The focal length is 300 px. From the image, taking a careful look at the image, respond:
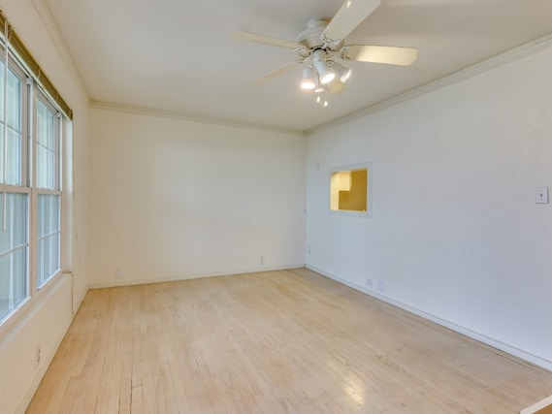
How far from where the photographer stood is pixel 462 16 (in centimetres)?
197

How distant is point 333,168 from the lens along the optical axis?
4.64 metres

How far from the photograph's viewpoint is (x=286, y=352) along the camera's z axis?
2451 mm

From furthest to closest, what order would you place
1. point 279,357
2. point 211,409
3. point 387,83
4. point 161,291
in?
1. point 161,291
2. point 387,83
3. point 279,357
4. point 211,409

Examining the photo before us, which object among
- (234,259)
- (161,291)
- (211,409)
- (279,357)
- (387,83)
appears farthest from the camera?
(234,259)

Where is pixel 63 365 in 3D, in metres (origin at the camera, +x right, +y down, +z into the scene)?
(-1.57, 1.17, 2.27)

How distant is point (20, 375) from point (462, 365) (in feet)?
9.60

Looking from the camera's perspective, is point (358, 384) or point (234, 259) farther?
point (234, 259)

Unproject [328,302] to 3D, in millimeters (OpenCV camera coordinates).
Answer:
(646, 1163, 3626)

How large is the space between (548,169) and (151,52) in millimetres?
3307

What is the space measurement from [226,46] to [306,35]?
73 cm

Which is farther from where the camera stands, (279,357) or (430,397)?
(279,357)

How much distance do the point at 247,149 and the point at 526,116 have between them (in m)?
3.64

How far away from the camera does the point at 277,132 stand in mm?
5194

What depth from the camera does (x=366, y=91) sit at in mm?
3357

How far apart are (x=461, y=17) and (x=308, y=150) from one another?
346cm

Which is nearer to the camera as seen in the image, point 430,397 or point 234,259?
point 430,397

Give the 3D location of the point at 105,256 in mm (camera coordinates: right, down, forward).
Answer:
(-2319, 675, 4160)

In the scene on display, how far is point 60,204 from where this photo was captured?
2.95 metres

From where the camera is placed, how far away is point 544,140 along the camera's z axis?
2.19 m

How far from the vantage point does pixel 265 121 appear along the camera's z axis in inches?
188

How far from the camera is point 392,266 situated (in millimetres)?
3524

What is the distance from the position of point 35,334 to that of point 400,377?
2474mm
